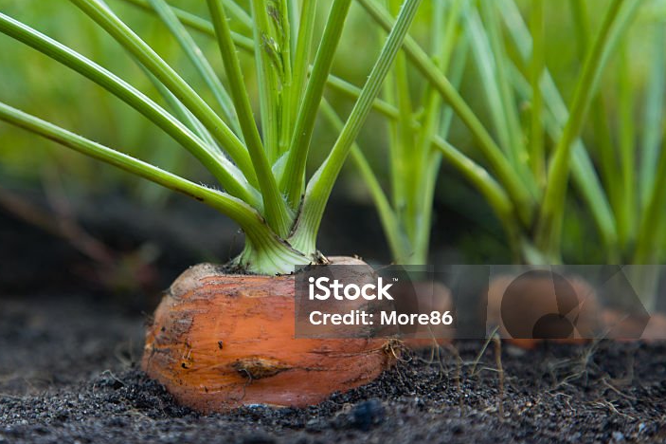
Prompt: The carrot at (x=249, y=344) — depth in cm? Round it. Just the number.
Response: 19

